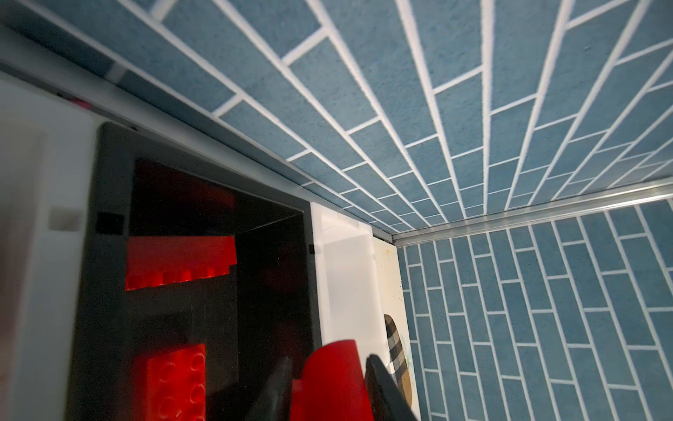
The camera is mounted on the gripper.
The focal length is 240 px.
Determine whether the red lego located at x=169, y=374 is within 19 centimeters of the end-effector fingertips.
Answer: Yes.
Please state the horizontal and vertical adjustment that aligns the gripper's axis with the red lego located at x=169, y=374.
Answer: 8.9 centimeters to the left, 4.1 centimeters down.
